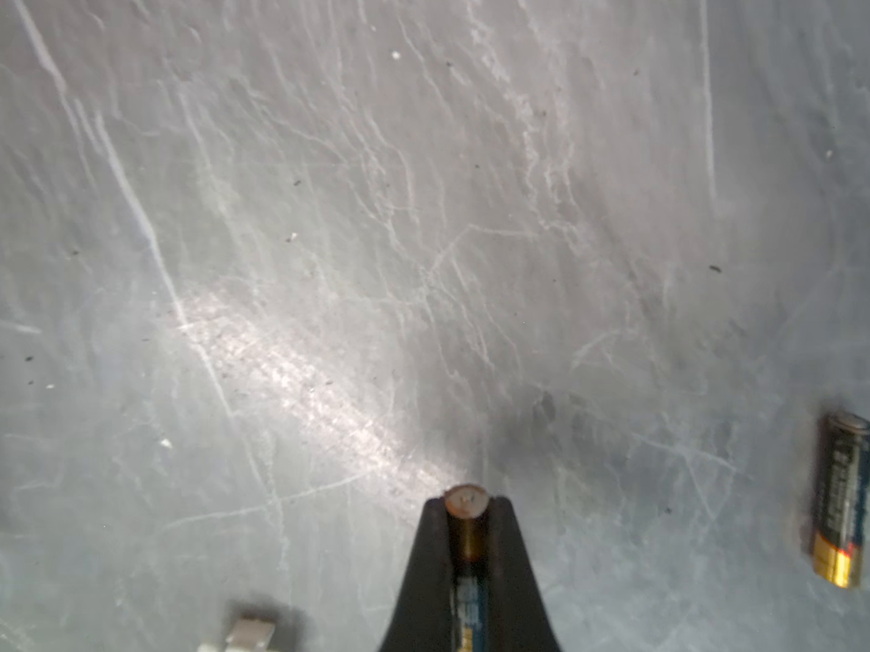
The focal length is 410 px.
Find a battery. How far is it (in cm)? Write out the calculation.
Pixel: (850, 434)
Opposite edges: (832, 582), (851, 413)
Span in the image = sqrt((851 - 832)**2 + (582 - 413)**2) = 170 px
Actual span ~ 4.5 cm
Distance = focal length * actual span / span in the image = 410 * 4.5 / 170 = 10.9 cm
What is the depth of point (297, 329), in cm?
11.6
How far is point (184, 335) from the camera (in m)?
0.117
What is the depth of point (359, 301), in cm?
11.4
